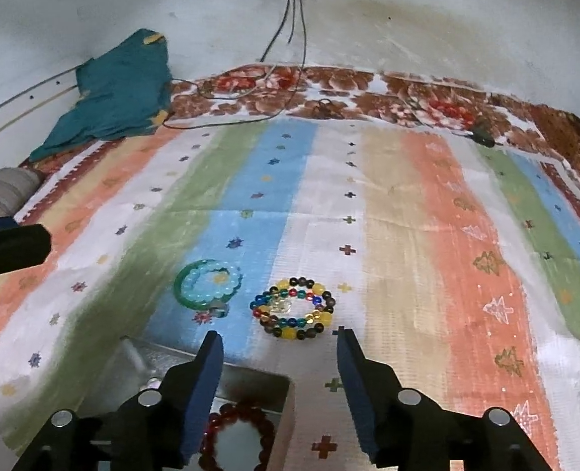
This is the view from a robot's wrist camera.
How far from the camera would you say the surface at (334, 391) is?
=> I'd estimate 9.2 inches.
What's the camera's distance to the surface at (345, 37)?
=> About 33.6 inches.
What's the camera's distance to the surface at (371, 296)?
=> Looks like 12.4 inches.
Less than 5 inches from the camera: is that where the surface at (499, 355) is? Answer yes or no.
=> No
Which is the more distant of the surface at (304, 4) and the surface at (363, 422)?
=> I think the surface at (304, 4).
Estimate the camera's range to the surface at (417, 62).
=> Approximately 33.4 inches.
